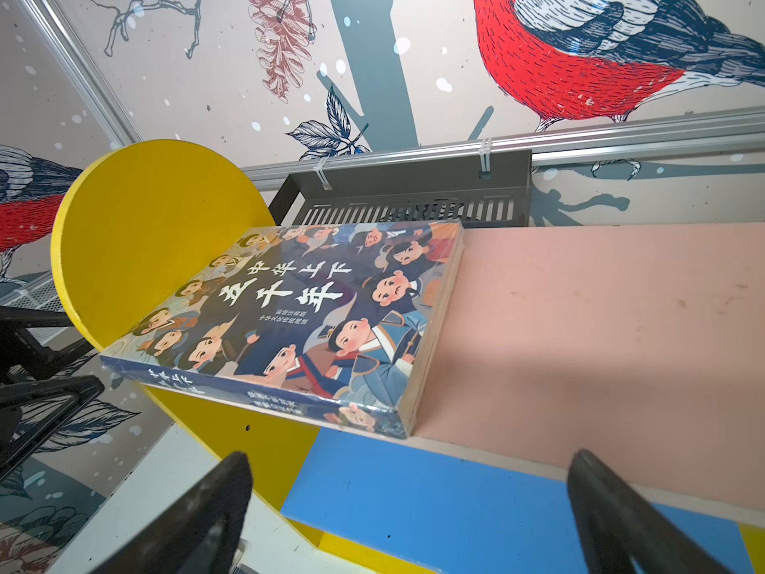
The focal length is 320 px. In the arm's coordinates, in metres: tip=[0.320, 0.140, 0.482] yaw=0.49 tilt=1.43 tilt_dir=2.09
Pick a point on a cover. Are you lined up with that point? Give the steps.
Cover: pixel (292, 331)
Where the gripper would land if lowered straight down: (439, 555)
Offset right in the image ≈ -0.082 m
Offset up in the image ≈ 0.106 m
Image right, in the arm's axes = (cos(yaw), sin(yaw)) = (cos(0.49), sin(0.49)) = (0.882, 0.471)
Image up, in the arm's axes = (-sin(yaw), cos(yaw)) = (-0.471, 0.882)
Move = offset right × image right + offset up × image up = -0.082 × (0.882, 0.471) + 0.106 × (-0.471, 0.882) = (-0.122, 0.055) m
Goal = tip + move = (0.320, 0.140) + (-0.122, 0.055) = (0.198, 0.195) m
Distance to move = √((-0.122)² + 0.055²) = 0.134 m
Lined up (within 0.02 m)? 0.134 ≥ 0.02, so no
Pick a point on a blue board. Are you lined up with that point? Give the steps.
Blue board: pixel (454, 515)
Where the gripper would land if lowered straight down: (439, 555)
Offset right in the image ≈ -0.010 m (measured parallel to the ground, though from here the point appears right of the landing spot)
Offset up in the image ≈ 0.109 m
Image right, in the arm's axes = (cos(yaw), sin(yaw)) = (cos(0.49), sin(0.49)) = (0.882, 0.471)
Image up, in the arm's axes = (-sin(yaw), cos(yaw)) = (-0.471, 0.882)
Move = offset right × image right + offset up × image up = -0.010 × (0.882, 0.471) + 0.109 × (-0.471, 0.882) = (-0.060, 0.091) m
Goal = tip + move = (0.320, 0.140) + (-0.060, 0.091) = (0.260, 0.231) m
Distance to move = √((-0.060)² + 0.091²) = 0.109 m
Lined up (within 0.02 m)? 0.109 ≥ 0.02, so no
